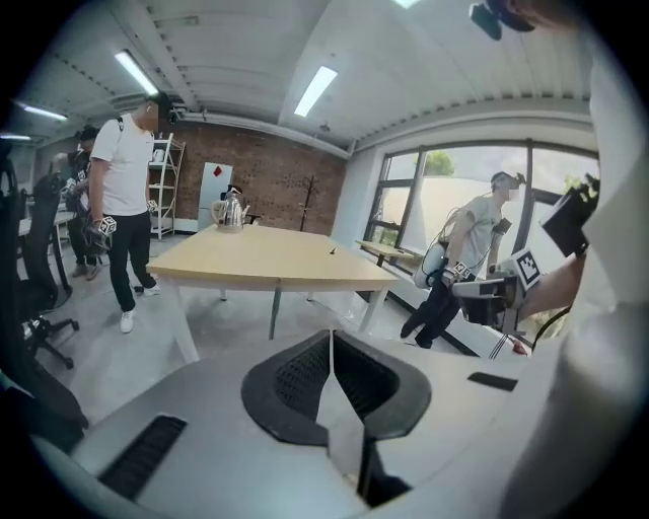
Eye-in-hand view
For this image, determine the depth of the spot at (416, 161). I need it in m. Tell me briefly.
Seen from the camera, the spot at (416, 161) lies at a depth of 2.20 m.
Judging by depth only, is the spot at (433, 137) nearer to the viewer than the spot at (371, 177)?
yes
The spot at (416, 161) from the spot at (371, 177), distance in m? Tell me briefly.
The distance of the spot at (416, 161) from the spot at (371, 177) is about 0.93 m.
Find the depth of the spot at (335, 300). I need it in m. Tell me briefly.
Relative to the camera, the spot at (335, 300) sits at a depth of 1.77 m.
